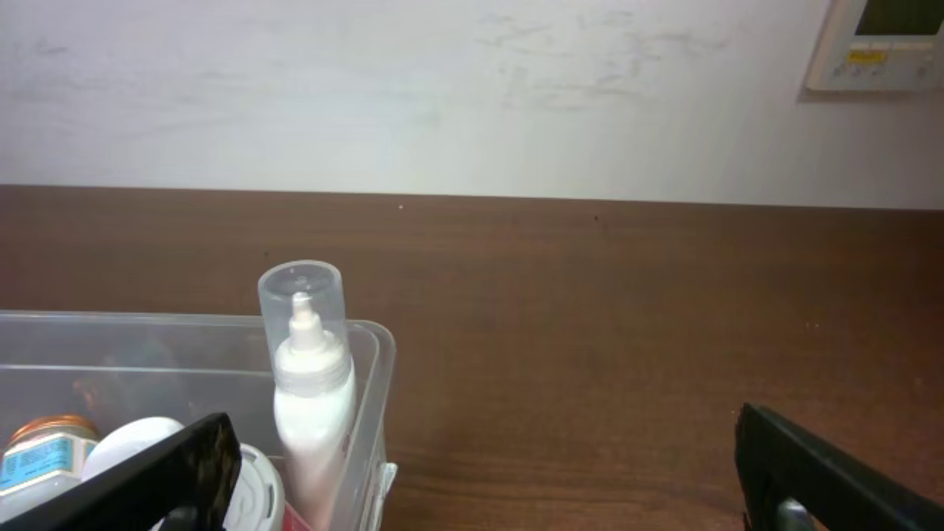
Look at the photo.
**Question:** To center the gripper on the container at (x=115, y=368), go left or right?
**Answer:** My answer: left.

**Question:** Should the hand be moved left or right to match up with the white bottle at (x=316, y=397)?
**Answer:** Left, judging by the image.

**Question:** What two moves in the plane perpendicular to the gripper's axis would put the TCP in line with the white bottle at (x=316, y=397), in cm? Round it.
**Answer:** Shift 6 centimetres left and 5 centimetres down.

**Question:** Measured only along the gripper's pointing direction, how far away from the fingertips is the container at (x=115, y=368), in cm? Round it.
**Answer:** It's 13 centimetres.

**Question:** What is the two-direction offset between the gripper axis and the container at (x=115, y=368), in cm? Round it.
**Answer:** The gripper should go 19 centimetres left and 8 centimetres down.

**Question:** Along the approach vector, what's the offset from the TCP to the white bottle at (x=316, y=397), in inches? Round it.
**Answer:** The white bottle at (x=316, y=397) is 3 inches ahead.

